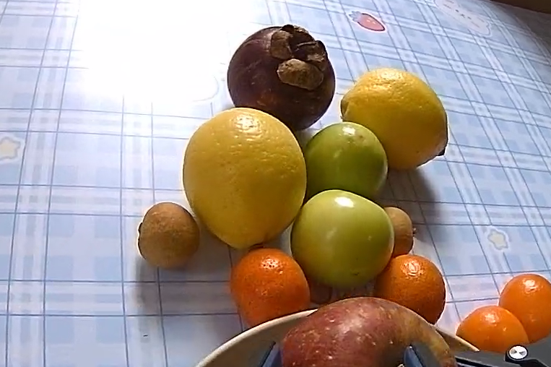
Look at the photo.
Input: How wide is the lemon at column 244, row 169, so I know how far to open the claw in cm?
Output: 5.3
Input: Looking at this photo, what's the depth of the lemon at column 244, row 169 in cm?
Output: 21.8
